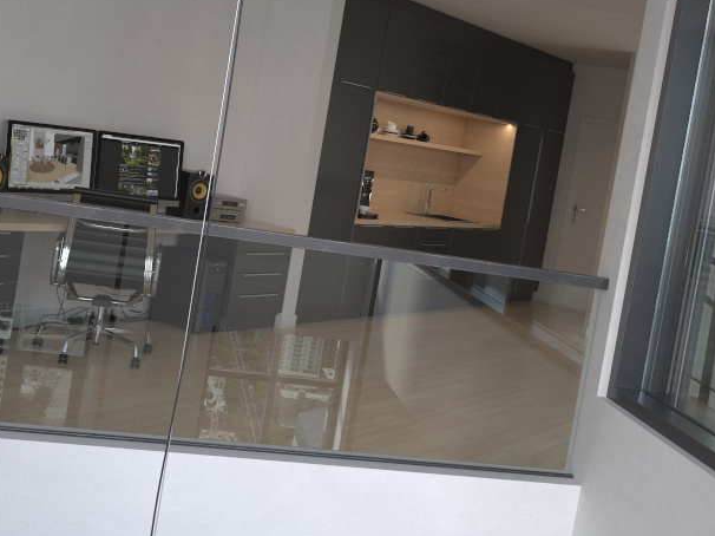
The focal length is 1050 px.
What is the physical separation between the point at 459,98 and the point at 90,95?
3.75 metres

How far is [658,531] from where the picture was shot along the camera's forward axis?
383 centimetres

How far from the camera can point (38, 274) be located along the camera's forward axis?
13.5 feet

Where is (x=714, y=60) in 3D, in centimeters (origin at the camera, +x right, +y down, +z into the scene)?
(146, -85, 415)

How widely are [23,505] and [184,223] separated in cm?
122

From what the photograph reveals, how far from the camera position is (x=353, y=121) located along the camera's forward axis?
8.19 meters

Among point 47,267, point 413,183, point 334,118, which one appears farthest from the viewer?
point 413,183

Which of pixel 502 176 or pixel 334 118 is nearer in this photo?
pixel 334 118

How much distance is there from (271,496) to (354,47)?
4.54 meters

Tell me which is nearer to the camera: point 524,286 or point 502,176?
point 524,286

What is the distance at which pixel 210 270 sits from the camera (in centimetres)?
423

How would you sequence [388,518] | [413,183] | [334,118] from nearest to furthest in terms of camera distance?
[388,518]
[334,118]
[413,183]

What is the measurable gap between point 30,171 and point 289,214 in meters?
2.11

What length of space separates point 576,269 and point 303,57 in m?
4.89

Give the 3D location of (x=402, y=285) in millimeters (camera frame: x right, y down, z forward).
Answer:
(191, 70, 4370)

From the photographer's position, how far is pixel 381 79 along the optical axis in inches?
330

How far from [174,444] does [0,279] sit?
928mm

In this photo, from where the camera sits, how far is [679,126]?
4303 mm

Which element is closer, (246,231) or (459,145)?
(246,231)

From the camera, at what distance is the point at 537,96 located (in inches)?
423

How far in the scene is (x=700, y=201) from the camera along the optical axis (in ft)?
13.6

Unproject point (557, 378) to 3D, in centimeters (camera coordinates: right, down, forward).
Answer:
(87, 48, 456)

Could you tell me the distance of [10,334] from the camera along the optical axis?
4136 millimetres
